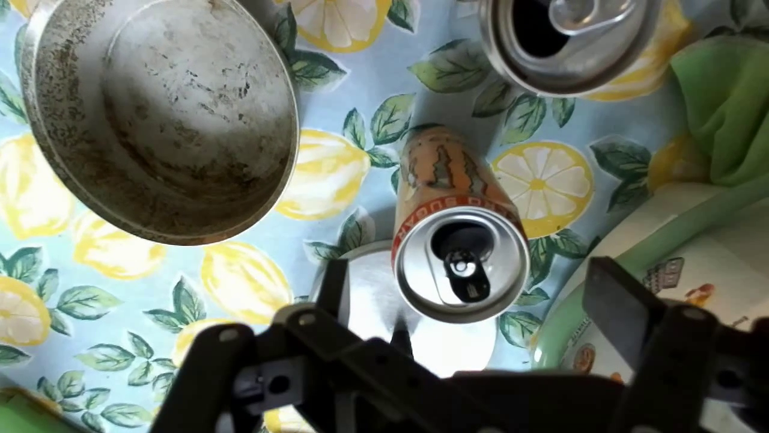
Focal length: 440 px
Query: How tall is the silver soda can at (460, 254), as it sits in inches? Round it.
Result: 6
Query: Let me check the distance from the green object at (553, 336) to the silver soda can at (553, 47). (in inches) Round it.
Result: 7
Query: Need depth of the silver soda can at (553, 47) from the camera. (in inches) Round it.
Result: 6
